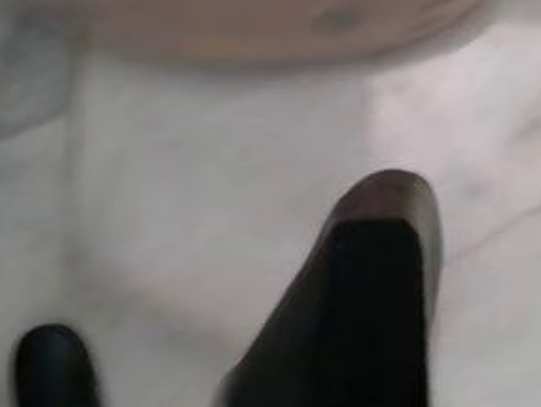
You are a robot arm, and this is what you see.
**Question:** What is the depth value of the spot at (465,19)? (in cm)
**Answer:** 62.7

**Question:** How far does the camera sit from the spot at (51,81)? (in cm)
**Answer:** 70.2

**Question:** Which sits closer to the camera, the spot at (443,73) or the spot at (318,256), in this frame?
**Answer:** spot at (318,256)

**Question:** camera to the spot at (416,66) distance pls
(in cm)
**Answer:** 63.6

